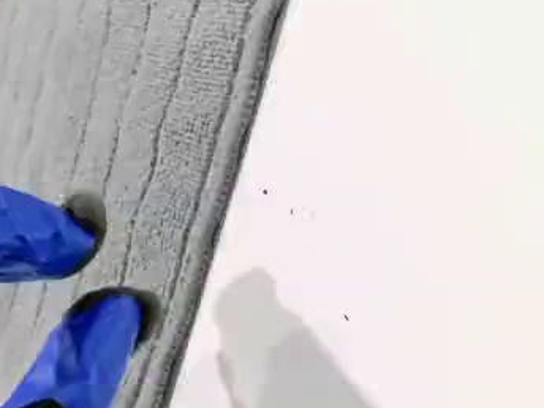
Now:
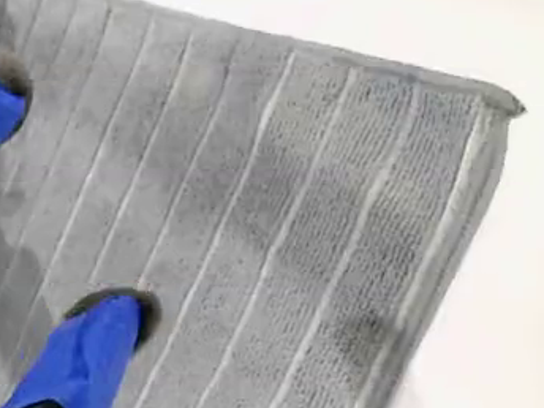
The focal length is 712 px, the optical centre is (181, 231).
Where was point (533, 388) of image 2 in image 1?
out of view
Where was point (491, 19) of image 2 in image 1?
out of view
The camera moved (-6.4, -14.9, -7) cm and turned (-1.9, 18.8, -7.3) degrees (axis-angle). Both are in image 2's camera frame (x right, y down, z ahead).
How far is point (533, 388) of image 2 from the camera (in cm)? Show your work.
Same point in image 1: out of view, so can't triangulate
Depth ≈ 19.4 cm
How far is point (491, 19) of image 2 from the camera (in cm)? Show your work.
Same point in image 1: out of view, so can't triangulate
Depth ≈ 21.3 cm
